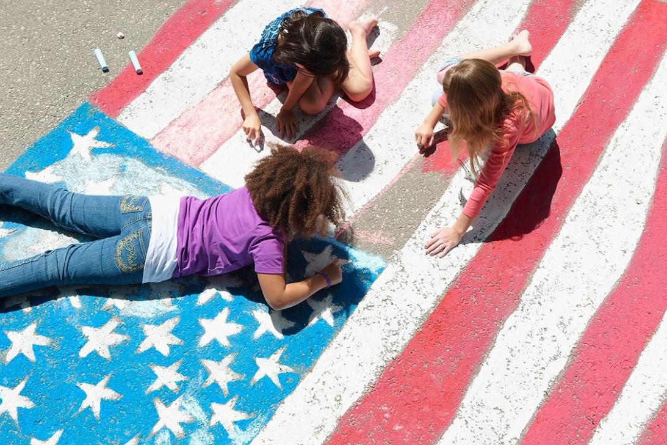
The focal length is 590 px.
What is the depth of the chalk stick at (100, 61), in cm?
391.6
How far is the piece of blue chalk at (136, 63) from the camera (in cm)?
391.2
